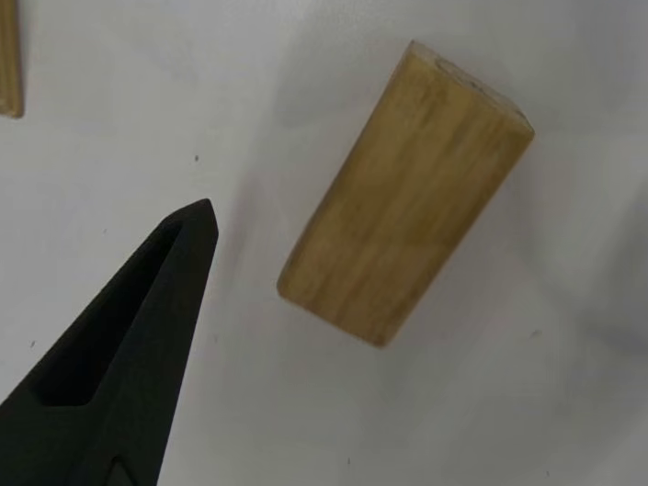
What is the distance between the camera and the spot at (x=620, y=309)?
about 15.6 centimetres

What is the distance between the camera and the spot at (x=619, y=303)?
about 15.6 centimetres

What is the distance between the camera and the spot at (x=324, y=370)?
about 18.1 centimetres

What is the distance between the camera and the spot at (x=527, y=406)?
about 17.5 centimetres

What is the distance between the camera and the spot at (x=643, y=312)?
about 15.6 centimetres

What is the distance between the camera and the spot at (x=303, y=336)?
about 17.8 centimetres

